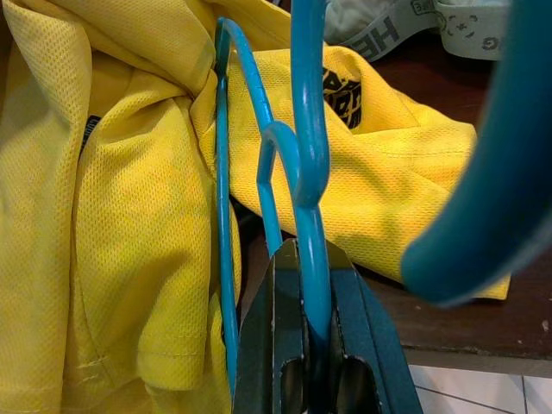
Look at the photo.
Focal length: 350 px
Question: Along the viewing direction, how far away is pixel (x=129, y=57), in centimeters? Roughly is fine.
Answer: 16 cm, roughly.

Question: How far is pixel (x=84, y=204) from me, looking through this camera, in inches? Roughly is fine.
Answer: 5 in, roughly.

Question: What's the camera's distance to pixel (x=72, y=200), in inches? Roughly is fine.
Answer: Close to 5 in.

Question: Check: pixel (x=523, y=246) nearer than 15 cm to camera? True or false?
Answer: true

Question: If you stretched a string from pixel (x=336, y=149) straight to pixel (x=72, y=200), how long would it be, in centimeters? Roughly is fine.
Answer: Best guess: 10 cm.

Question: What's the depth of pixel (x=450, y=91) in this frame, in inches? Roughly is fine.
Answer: Maybe 8 in.

